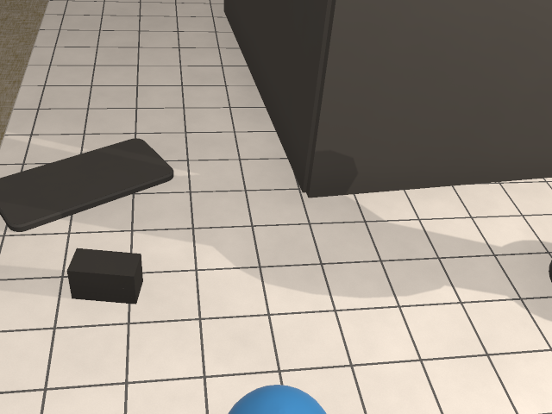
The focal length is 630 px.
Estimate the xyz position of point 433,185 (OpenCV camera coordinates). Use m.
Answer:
(0.157, -0.021, 0.629)

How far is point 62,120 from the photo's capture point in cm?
67.4

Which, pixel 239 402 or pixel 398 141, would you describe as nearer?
pixel 239 402

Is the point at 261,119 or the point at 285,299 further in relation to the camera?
the point at 261,119

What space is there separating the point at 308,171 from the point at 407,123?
0.100 meters

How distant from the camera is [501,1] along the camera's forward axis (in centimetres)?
51.6

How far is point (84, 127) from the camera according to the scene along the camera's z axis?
26.26 inches

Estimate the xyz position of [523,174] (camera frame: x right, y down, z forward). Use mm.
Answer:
(254, -33, 649)

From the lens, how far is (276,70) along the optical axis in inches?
26.19

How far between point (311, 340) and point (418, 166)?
22.6 centimetres

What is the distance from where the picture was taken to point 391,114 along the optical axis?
22.12 inches

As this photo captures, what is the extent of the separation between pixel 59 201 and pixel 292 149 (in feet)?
0.740

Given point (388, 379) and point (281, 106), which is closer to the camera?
point (388, 379)

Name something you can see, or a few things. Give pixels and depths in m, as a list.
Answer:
- phone (79, 183): 0.578 m
- block (105, 276): 0.463 m

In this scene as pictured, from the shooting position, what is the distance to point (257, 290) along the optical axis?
1.647ft

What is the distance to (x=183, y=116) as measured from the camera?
2.293 ft

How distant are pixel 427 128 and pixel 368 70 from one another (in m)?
0.092

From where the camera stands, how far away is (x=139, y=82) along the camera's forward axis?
75.2cm
